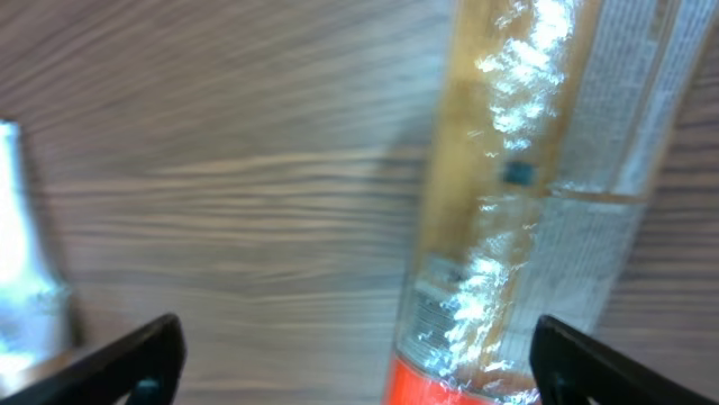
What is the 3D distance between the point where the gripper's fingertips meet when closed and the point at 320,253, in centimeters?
11.8

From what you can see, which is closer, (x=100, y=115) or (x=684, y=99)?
(x=684, y=99)

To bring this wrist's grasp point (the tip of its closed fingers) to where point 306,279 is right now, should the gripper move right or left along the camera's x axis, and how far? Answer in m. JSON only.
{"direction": "left", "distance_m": 0.030}

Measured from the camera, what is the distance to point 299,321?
0.23 metres

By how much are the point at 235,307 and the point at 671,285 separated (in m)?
0.24

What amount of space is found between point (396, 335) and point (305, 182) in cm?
10.3

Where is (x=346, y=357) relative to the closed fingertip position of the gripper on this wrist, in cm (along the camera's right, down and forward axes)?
(-0.6, 6.4, 13.6)

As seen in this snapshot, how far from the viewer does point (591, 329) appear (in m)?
0.17

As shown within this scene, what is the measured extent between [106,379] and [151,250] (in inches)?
8.47

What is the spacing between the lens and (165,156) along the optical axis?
0.22 metres

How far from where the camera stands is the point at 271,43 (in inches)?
7.06

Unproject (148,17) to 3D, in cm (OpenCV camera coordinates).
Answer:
(-11.3, -10.0, 19.6)

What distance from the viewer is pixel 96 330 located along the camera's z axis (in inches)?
12.30

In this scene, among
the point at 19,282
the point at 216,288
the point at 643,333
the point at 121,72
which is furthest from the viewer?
the point at 19,282

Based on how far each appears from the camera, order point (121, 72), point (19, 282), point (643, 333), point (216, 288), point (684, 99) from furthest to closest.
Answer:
point (19, 282) > point (216, 288) > point (121, 72) > point (643, 333) > point (684, 99)

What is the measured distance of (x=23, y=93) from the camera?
24.6 cm

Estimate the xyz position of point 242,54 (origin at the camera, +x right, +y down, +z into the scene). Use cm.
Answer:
(-5.8, -7.5, 18.6)

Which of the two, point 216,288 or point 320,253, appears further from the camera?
point 216,288

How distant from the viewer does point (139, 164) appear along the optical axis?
233mm

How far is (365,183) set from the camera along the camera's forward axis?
0.618ft

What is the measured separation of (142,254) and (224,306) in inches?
2.84

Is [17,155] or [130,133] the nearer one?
[130,133]

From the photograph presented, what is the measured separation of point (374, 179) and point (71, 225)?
0.808ft

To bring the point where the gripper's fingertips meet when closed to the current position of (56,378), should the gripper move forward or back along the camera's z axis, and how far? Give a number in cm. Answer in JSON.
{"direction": "back", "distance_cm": 3.4}

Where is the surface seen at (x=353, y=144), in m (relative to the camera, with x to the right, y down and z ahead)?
(-0.001, -0.028, 0.183)

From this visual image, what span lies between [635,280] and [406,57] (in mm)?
144

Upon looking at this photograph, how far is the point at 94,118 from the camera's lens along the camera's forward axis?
0.764 ft
